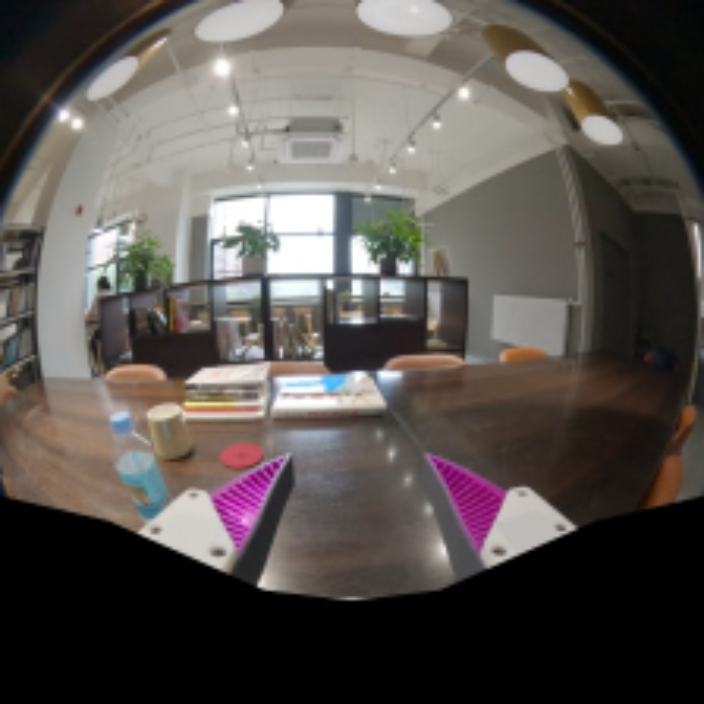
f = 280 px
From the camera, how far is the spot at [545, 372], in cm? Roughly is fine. 96 cm
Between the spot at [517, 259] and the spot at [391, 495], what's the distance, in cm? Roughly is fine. 403 cm
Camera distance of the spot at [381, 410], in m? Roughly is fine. 0.67 m
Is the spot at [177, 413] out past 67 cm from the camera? No
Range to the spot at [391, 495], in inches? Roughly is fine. 15 in
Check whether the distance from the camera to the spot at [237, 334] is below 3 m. Yes
